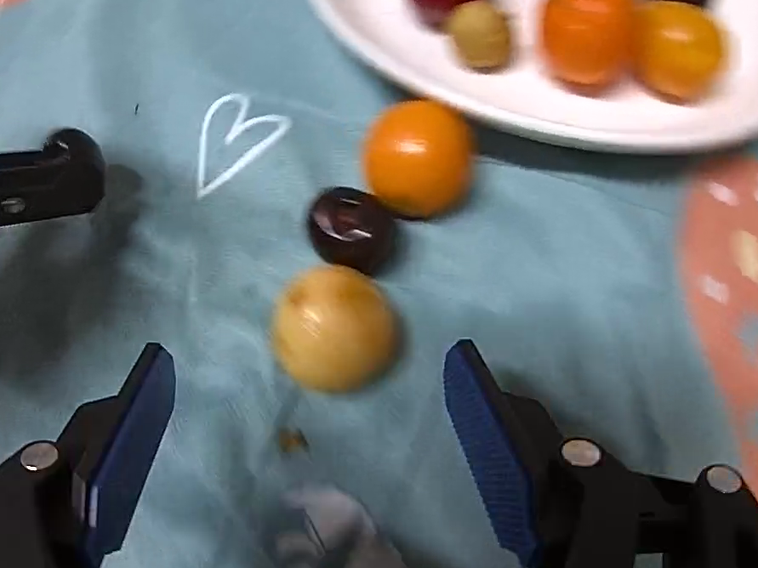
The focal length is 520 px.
The width across the orange round fruit at x=421, y=149 works out to 3.6 centimeters.
